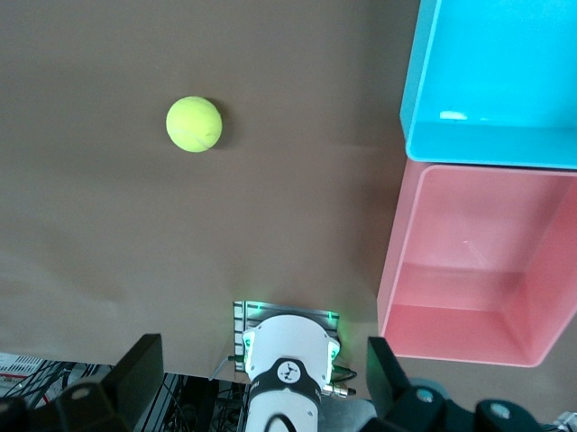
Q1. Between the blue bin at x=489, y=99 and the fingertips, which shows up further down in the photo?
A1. the fingertips

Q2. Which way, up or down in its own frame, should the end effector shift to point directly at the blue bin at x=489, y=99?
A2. up

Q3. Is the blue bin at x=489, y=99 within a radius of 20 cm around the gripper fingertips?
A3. nope

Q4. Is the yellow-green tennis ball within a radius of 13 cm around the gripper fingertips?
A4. nope

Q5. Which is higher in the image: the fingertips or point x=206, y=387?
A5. the fingertips

